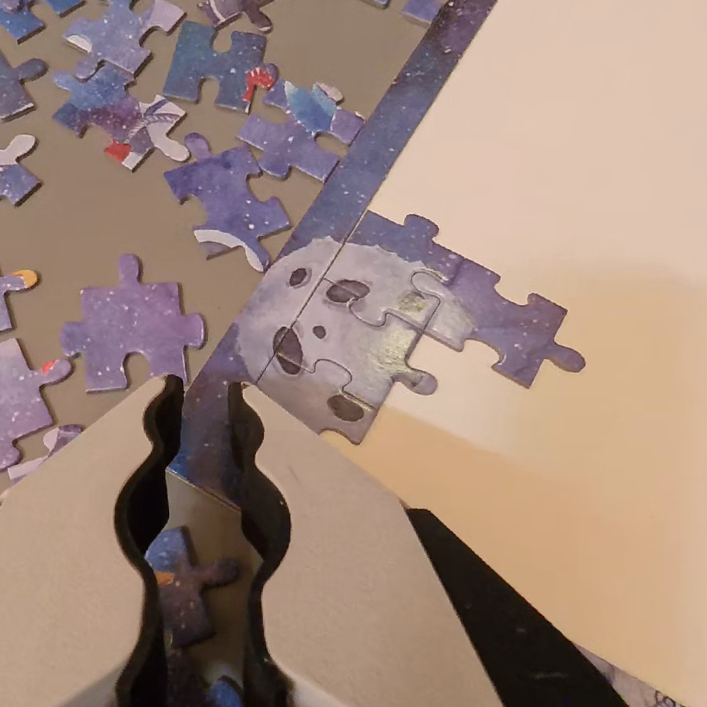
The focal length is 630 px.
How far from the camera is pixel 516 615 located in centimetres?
8.0

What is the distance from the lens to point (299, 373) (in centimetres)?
17.0

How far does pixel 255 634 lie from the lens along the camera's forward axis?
0.071 m

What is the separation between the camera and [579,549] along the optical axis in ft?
0.546

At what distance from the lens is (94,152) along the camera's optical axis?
0.610 feet

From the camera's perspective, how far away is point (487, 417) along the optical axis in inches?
6.96

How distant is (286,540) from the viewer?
0.290ft

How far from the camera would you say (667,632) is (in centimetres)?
16.2

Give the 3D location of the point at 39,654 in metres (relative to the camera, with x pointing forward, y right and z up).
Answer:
(0.062, -0.036, -0.035)

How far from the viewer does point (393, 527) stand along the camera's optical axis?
0.093 meters
